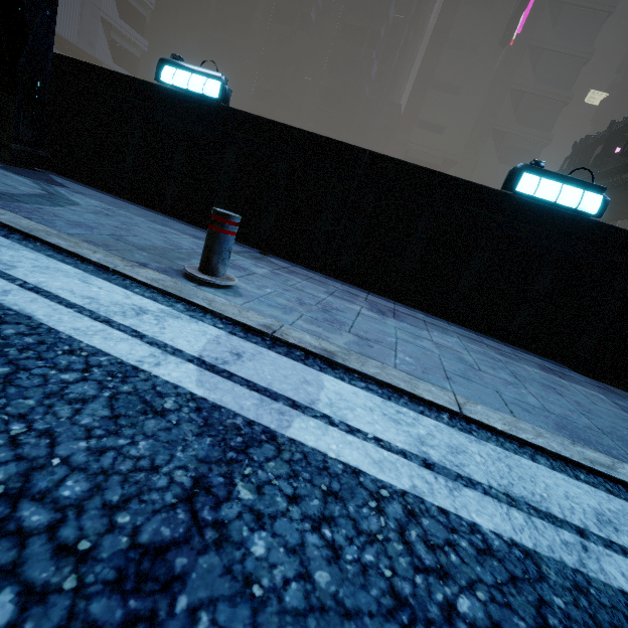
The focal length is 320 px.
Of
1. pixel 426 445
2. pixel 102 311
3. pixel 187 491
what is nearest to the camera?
pixel 187 491

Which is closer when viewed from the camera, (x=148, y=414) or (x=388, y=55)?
(x=148, y=414)

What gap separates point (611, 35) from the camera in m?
77.5

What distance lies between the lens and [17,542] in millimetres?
658

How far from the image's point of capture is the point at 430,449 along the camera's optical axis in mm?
1463

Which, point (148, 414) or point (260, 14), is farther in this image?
point (260, 14)

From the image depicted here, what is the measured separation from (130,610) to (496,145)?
66.3 metres

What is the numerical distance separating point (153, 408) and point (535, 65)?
70787 millimetres

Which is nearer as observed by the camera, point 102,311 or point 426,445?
point 426,445

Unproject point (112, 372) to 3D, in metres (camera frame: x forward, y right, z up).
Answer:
(1.24, -0.77, -0.23)

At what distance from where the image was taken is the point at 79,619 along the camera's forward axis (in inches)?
22.9

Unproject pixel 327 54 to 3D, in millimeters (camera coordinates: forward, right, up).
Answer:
(55195, 2337, 44542)

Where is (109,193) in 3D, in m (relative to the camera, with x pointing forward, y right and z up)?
(5.89, -3.73, 2.18)

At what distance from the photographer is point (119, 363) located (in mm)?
1311

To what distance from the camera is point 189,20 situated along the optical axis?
59.4 m

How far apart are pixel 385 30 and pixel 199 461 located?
230ft

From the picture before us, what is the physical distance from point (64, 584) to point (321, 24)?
2896 inches

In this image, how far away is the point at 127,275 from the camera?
2253 millimetres

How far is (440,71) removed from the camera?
51864 mm

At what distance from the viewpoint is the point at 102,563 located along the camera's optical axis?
67 cm

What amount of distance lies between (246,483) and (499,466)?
4.04ft

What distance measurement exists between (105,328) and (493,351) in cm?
402

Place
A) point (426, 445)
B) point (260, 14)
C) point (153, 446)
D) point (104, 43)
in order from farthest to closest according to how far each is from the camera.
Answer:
point (260, 14), point (104, 43), point (426, 445), point (153, 446)
